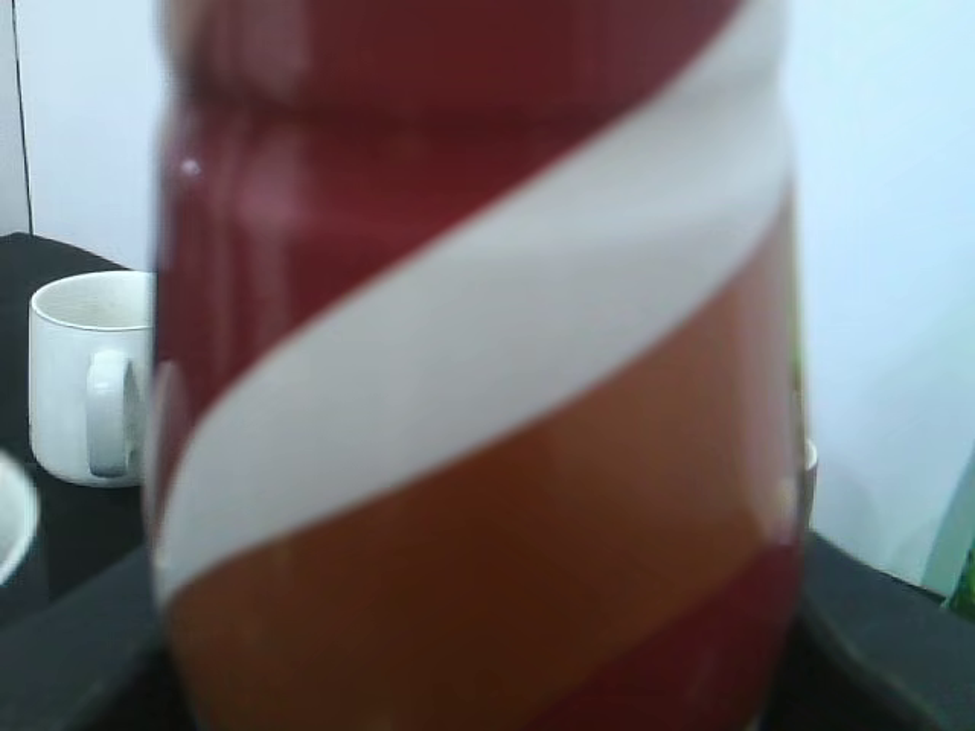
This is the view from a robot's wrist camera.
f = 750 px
* **width (the white mug at pixel (110, 418)):** 2 inches
